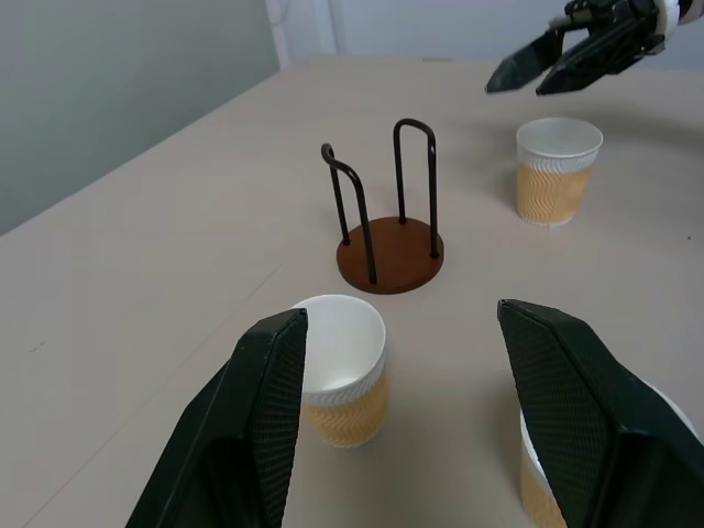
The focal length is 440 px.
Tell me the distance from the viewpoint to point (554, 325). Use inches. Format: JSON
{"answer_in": 3.1}
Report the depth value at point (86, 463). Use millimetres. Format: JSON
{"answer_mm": 279}
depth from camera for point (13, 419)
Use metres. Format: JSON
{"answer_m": 0.314}
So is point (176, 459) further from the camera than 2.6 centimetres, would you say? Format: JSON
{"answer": true}
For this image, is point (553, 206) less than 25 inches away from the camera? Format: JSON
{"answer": true}
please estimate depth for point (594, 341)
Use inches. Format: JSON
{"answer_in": 3.0}
